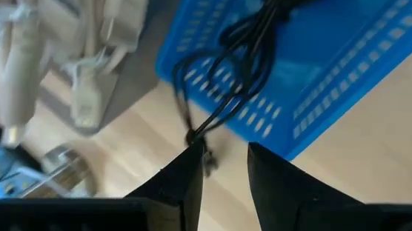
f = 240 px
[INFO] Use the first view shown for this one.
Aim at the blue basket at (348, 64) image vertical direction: up
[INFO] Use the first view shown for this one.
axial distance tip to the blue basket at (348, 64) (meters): 0.055
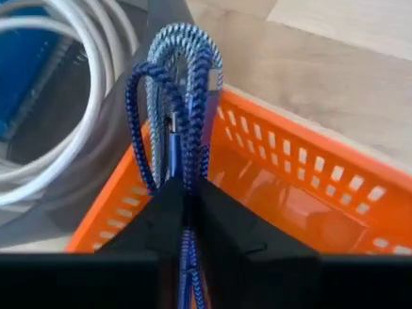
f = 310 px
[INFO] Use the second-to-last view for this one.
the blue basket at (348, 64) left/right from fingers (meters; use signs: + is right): 0.082
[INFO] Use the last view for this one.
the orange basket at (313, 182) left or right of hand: right
